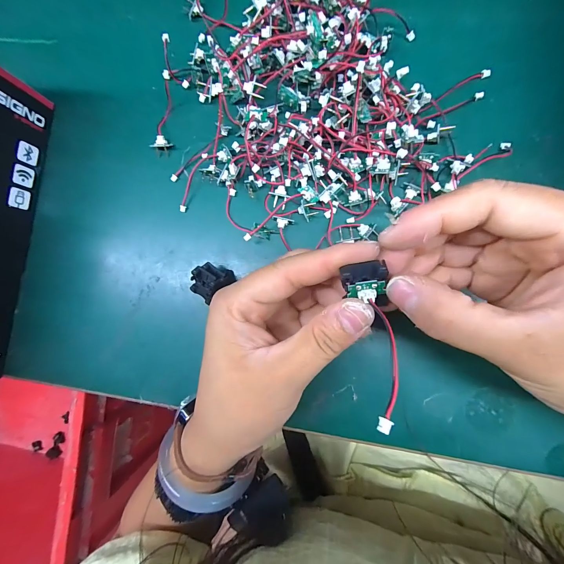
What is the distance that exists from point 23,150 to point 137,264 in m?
0.128

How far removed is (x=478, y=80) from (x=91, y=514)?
616 mm

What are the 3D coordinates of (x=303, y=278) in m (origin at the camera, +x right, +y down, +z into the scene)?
(0.010, -0.002, 0.128)

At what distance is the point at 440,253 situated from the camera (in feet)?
0.443

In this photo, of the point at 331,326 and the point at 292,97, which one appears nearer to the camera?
the point at 331,326

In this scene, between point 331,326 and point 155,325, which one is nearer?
point 331,326

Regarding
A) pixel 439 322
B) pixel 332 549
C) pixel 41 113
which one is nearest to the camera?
pixel 439 322

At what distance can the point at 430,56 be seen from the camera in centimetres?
20.0

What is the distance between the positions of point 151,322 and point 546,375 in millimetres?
232

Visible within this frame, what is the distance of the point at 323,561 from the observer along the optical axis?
0.161m

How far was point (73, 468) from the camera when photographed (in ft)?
1.111

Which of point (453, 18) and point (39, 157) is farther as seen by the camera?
point (39, 157)

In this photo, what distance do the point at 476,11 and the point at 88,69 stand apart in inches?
13.40

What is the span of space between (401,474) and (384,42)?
342 millimetres

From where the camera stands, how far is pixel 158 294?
22.4 centimetres

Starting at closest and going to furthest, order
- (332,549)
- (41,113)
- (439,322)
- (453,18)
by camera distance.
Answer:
(439,322), (332,549), (453,18), (41,113)

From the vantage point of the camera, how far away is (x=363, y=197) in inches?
7.63

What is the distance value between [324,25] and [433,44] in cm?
7.8

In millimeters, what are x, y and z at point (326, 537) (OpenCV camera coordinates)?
(28, 159, 177)

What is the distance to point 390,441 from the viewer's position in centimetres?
19.1

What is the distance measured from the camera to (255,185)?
0.204m

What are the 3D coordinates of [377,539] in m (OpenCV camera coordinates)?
(0.060, 0.162, 0.178)

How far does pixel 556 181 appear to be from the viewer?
18.4 cm
